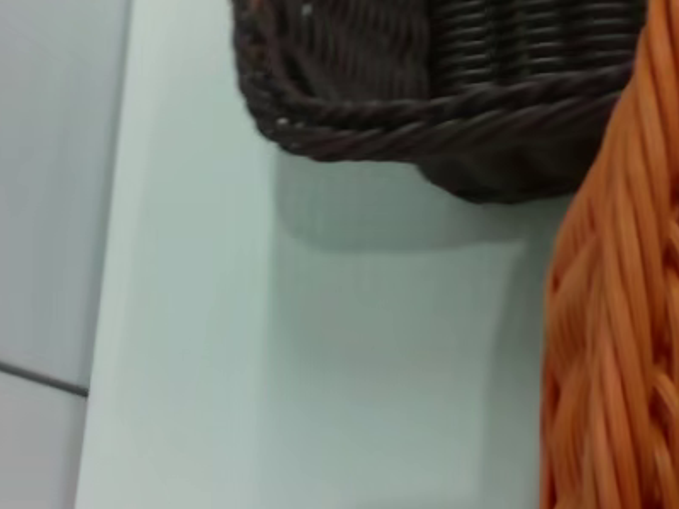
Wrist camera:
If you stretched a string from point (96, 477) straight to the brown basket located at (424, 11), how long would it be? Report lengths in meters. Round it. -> About 0.22m apart.
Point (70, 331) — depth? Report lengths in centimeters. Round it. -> Depth: 43cm.
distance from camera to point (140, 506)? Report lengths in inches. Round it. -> I'd estimate 16in.
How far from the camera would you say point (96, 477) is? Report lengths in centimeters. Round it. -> Depth: 41cm.
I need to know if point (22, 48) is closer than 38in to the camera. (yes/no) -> Yes.
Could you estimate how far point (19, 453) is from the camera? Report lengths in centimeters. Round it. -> I'd estimate 41cm.
